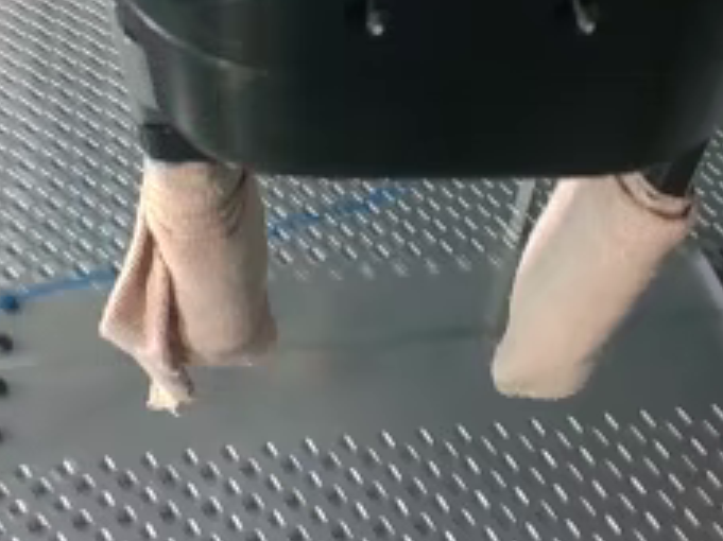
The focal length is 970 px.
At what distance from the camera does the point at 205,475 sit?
480 mm

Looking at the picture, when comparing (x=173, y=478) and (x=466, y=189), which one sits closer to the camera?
(x=173, y=478)

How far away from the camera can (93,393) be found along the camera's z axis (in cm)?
50.8

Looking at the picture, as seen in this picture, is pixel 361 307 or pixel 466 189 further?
pixel 466 189

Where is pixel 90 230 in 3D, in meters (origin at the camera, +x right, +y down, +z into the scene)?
(-0.167, -0.025, 0.594)

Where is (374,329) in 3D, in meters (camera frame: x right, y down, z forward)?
(0.007, 0.034, 0.552)

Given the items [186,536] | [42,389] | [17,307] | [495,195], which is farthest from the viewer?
[495,195]

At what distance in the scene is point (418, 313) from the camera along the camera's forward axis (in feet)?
1.844

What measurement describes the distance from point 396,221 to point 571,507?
0.219 metres

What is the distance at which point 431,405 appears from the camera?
1.691 ft

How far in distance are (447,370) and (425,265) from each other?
82mm

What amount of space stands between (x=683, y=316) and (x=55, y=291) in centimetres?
36.6

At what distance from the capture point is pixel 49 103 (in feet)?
2.239

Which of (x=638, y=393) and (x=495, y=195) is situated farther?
(x=495, y=195)

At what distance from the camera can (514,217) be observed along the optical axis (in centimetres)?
62.2

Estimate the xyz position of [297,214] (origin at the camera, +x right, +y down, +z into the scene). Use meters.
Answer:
(-0.041, -0.036, 0.617)

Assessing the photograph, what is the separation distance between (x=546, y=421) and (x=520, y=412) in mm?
14

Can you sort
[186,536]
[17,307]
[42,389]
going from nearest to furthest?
[186,536] → [42,389] → [17,307]

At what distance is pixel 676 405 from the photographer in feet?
1.729

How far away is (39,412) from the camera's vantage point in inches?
19.55

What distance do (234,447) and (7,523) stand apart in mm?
111

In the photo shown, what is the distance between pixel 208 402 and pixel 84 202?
0.181m

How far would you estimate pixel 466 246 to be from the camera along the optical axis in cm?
60.5
